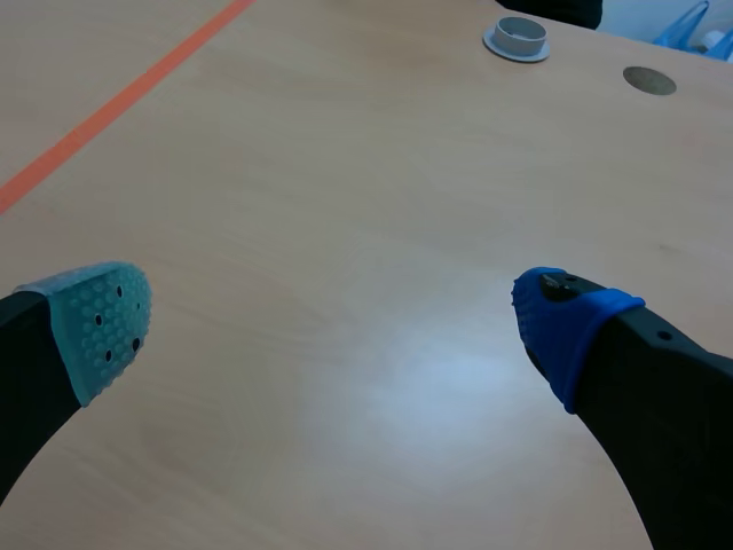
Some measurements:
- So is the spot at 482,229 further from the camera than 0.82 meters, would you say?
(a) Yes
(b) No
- (b)
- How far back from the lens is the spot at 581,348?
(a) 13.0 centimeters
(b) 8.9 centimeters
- (b)
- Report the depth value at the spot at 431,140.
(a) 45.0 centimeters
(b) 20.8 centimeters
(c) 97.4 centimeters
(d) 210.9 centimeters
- (a)
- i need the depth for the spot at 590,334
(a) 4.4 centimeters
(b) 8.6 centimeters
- (b)
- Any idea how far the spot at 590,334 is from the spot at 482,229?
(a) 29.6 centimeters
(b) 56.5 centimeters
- (a)
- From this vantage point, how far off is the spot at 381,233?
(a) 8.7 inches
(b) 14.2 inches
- (b)
